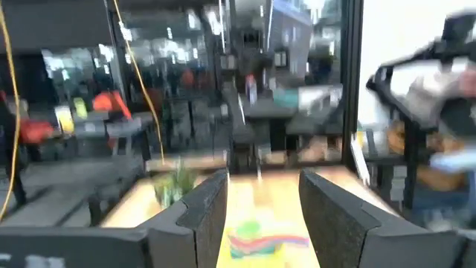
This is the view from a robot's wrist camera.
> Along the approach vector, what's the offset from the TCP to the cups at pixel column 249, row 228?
About 27.1cm, forward only.
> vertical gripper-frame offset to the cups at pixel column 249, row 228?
Nudge it 26.2cm down.
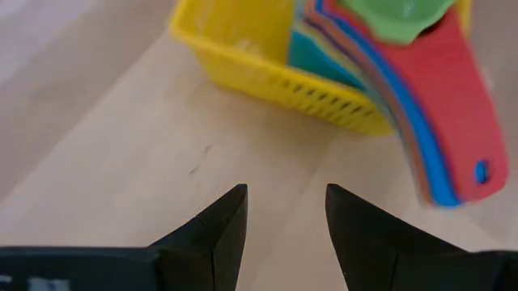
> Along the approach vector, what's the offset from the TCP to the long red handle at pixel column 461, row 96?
About 3.0cm, forward only.
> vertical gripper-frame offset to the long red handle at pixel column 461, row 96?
Nudge it 3.6cm up.
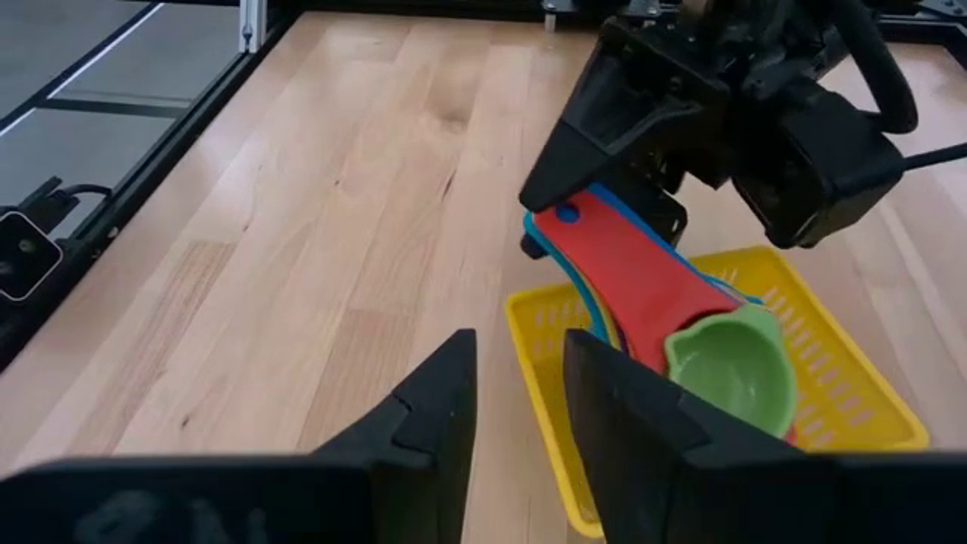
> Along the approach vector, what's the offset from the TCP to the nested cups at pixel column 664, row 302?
About 6.9cm, forward only.
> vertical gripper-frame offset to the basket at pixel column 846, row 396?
Nudge it 8.3cm down.
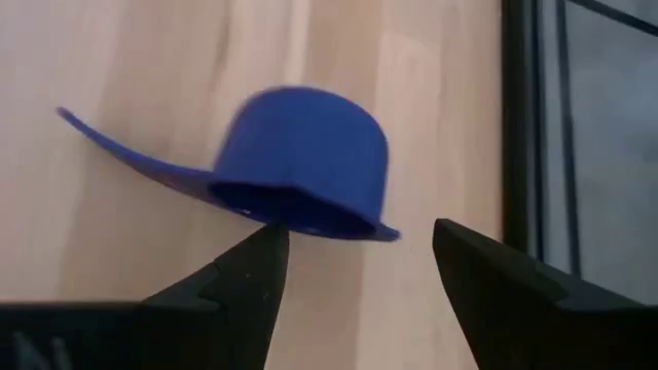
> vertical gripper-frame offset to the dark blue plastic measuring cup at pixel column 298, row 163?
Nudge it 2.5cm up.
